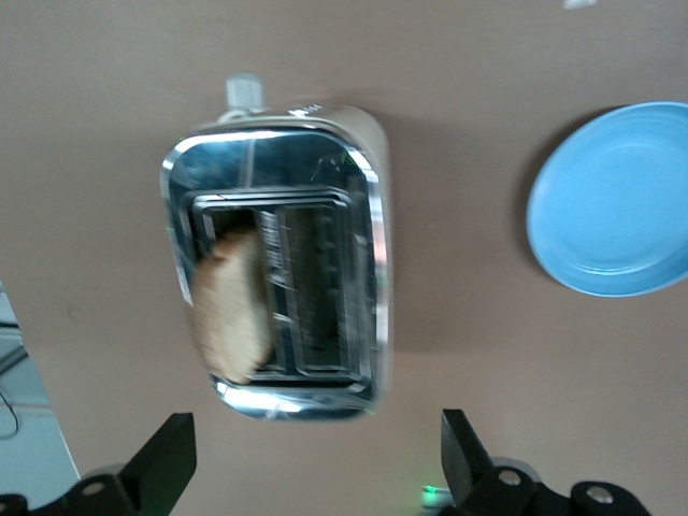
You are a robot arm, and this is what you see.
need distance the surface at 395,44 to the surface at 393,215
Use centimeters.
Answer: 16.9
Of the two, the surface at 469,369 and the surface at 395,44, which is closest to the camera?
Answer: surface at 395,44
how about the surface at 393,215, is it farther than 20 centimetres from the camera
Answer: yes
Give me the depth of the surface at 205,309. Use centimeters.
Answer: 26.5
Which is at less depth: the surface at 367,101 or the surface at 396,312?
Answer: surface at 367,101
